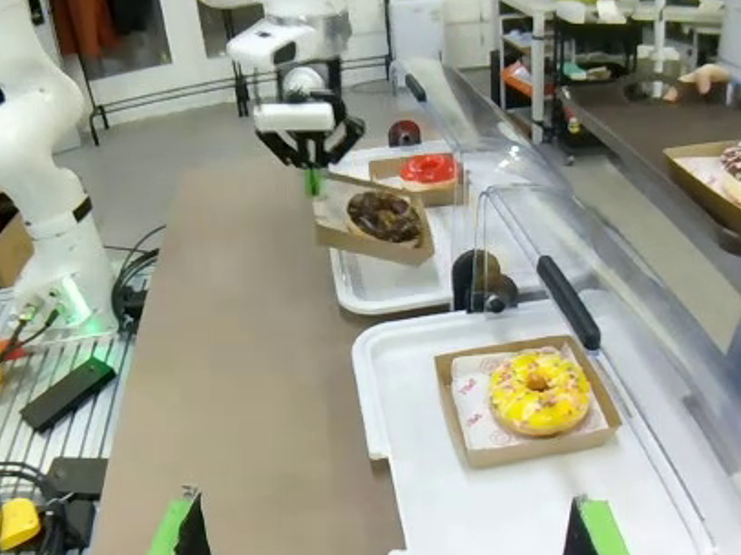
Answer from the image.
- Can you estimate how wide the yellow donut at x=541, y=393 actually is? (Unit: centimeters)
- About 9.0 cm
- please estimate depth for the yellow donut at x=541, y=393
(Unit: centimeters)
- About 57.9 cm
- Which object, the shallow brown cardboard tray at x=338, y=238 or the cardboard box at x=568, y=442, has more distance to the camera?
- The shallow brown cardboard tray
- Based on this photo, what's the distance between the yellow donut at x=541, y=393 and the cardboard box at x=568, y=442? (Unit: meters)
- About 0.053 m
